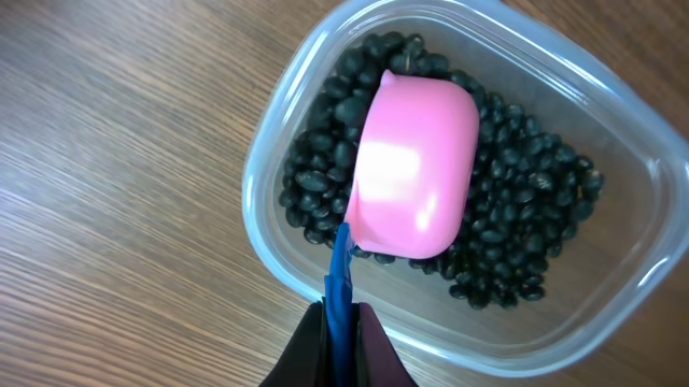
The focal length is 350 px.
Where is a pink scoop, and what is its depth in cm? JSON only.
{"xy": [417, 145], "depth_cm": 12.8}
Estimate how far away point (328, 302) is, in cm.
8.2
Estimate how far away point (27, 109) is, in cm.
17.1
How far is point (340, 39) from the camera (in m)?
0.17
